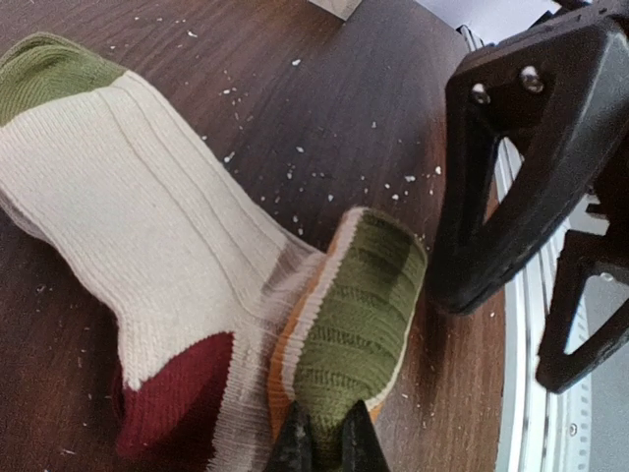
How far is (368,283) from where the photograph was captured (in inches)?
3.94

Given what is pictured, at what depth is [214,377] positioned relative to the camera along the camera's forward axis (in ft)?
0.296

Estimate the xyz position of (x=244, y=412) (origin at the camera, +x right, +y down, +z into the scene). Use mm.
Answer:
(-24, 51, 91)

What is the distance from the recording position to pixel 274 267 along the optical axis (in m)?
0.121

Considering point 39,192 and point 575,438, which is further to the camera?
point 575,438

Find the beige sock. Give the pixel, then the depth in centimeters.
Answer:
[128,216], 9.7 centimeters

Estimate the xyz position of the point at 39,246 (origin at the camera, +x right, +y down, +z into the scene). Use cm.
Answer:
(-10.0, 0.0, 8.7)

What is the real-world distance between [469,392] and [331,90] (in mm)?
190

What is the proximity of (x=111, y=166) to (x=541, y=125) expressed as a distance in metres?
0.131

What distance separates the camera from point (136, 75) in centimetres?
12.1

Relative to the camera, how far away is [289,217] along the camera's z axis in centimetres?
13.9

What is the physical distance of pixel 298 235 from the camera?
0.452 ft

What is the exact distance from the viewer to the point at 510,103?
0.268 feet

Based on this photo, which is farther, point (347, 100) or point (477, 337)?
point (347, 100)

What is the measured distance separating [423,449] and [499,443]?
60 mm

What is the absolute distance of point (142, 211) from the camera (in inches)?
3.96

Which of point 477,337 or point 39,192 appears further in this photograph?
point 477,337

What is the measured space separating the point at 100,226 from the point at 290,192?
0.267 feet
